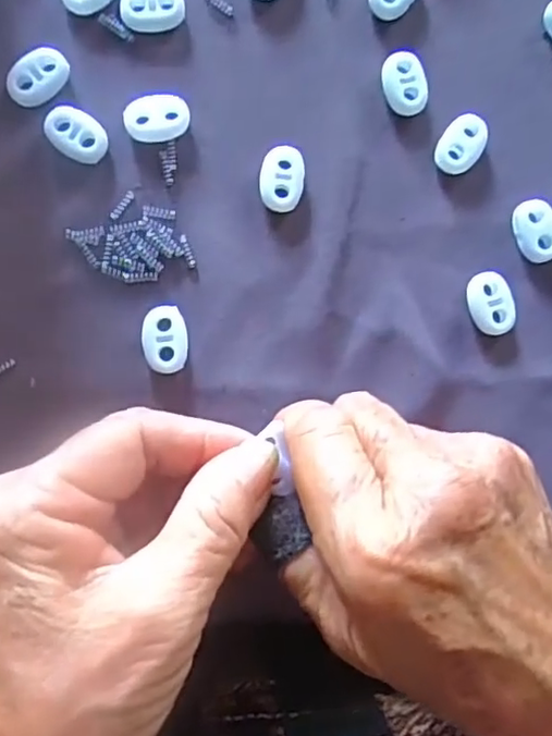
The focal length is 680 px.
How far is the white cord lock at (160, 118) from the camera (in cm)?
23.7
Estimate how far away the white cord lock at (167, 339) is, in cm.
23.3
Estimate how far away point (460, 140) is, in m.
0.242
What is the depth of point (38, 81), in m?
0.231
